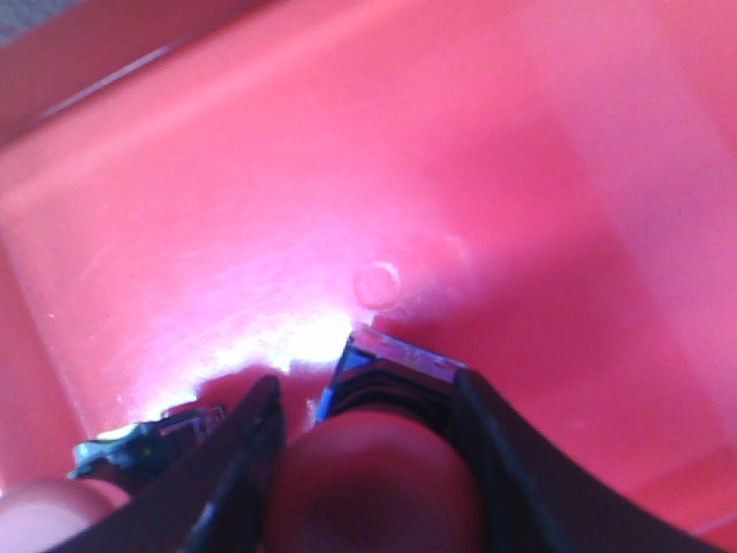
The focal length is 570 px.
the spot at (527, 46)–the red button seen at (380, 490) distance: 5.9 inches.
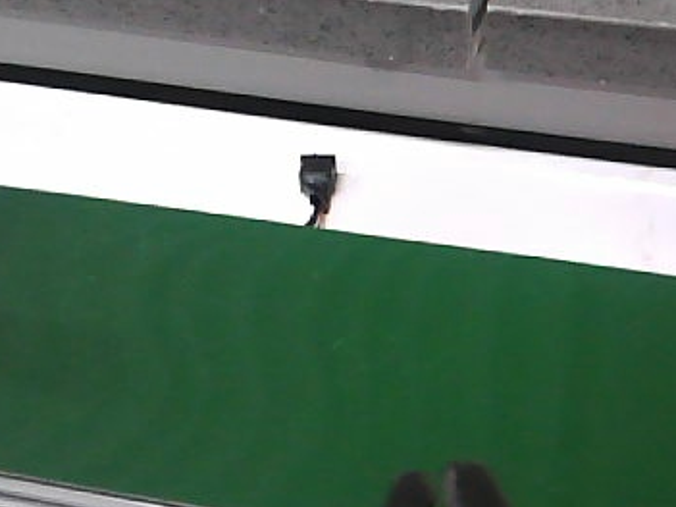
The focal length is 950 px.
the small black connector seen at (314, 184)–the spot at (149, 288) distance: 6.5 inches.
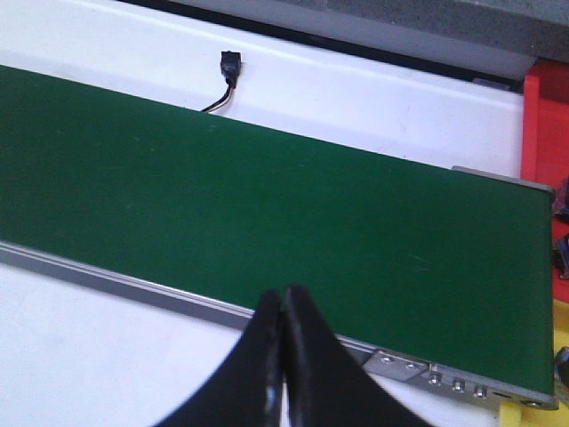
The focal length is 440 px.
the spot at (426, 103)–the spot at (366, 135) distance: 3.1 inches.
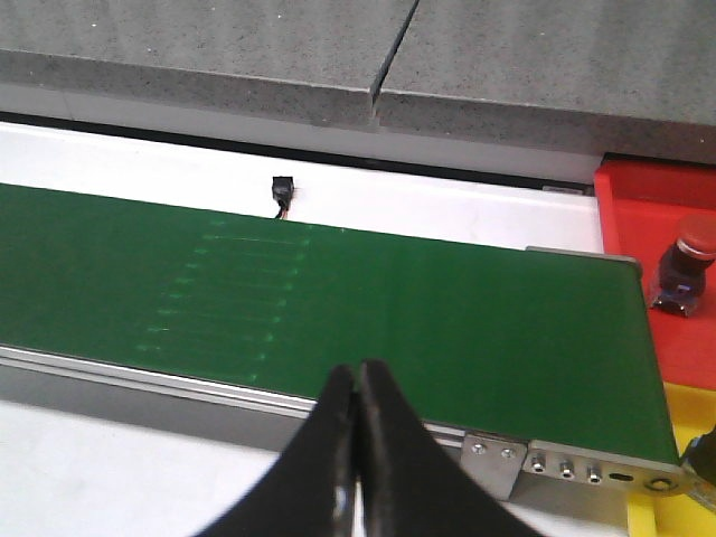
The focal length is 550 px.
the red tray seen at (638, 207)–the green belt seen at (336, 303) distance: 13.5 inches.
